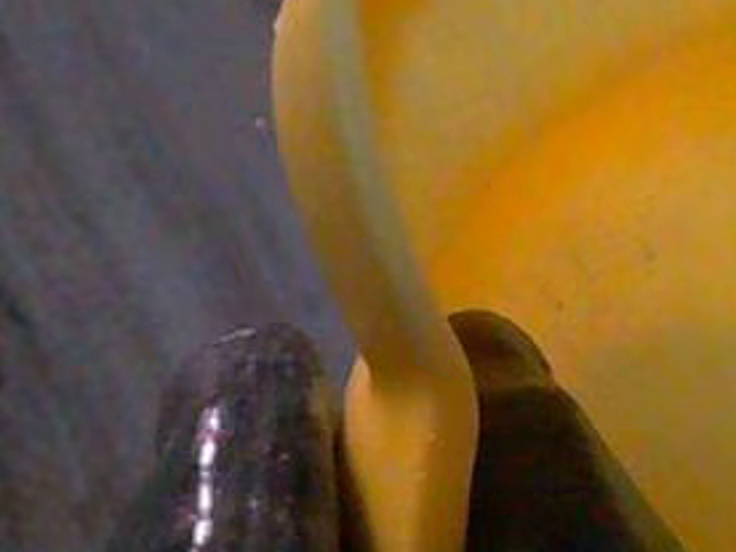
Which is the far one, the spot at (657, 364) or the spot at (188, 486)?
spot at (657, 364)
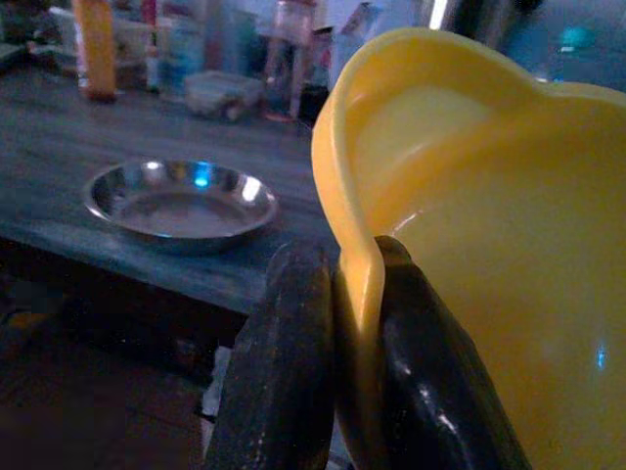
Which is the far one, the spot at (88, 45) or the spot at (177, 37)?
spot at (177, 37)
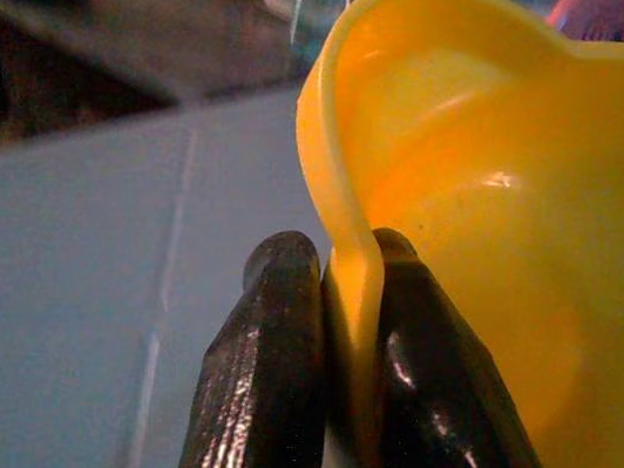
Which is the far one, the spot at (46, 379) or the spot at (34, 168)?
spot at (34, 168)
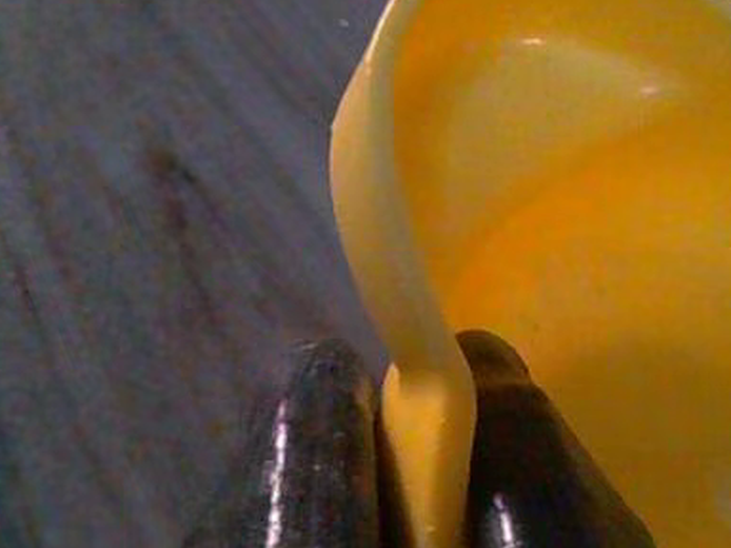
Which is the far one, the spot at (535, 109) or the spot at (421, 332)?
spot at (535, 109)
